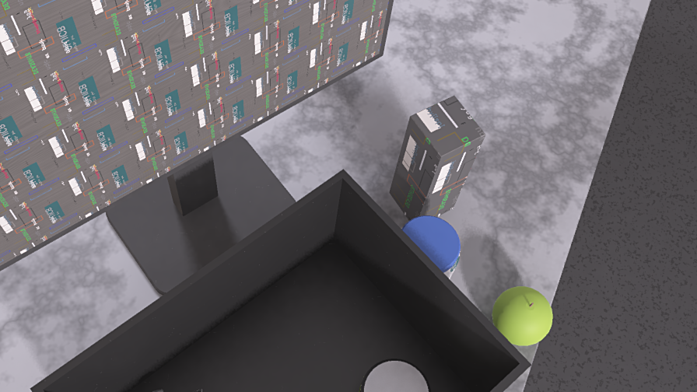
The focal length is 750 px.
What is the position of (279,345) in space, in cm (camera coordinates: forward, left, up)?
(93.0, 8.6, -18.7)

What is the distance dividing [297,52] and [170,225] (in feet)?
0.993

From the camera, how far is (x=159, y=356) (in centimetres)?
87.1

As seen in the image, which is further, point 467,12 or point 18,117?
point 467,12

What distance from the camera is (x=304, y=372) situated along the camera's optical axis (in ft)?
3.005

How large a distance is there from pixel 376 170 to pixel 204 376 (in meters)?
0.372

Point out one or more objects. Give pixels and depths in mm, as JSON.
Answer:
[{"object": "monitor", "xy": [159, 116], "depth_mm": 776}, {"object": "box", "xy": [436, 159], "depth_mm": 877}]

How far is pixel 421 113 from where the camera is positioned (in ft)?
2.921

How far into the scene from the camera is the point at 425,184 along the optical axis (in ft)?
3.062

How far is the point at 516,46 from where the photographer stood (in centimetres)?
120.5

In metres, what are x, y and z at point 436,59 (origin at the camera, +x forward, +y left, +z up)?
(1.177, -0.140, 0.216)

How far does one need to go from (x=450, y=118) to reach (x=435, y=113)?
2.0 cm

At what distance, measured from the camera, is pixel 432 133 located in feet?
2.881

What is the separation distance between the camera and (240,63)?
2.615 ft

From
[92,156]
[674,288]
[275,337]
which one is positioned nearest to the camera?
[92,156]

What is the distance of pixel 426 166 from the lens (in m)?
0.908

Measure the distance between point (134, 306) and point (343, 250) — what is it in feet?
0.912

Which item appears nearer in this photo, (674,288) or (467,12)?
(467,12)
